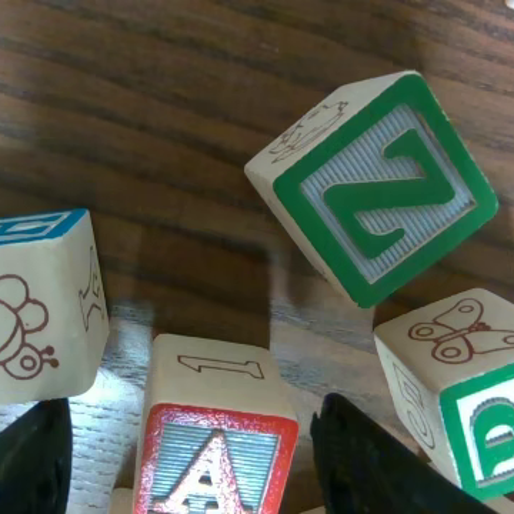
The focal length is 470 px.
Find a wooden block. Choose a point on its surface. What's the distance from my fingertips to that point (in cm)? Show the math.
Where the fingertips would meet: at (185, 421), depth ≈ 9.5 cm
Wooden block: at (220, 426), depth ≈ 8.7 cm
Forward = object depth − fingertip depth = 8.7 − 9.5 = -0.8 cm
Right of the fingertips ≈ 0.7 cm
Down from the fingertips ≈ -0.2 cm
Total distance = √(forward² + right² + down²) = √((-0.8)² + 0.7² + (-0.2)²) = 1.1 cm
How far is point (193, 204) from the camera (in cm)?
10.6
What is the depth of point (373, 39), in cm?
9.9
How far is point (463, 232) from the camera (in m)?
0.079
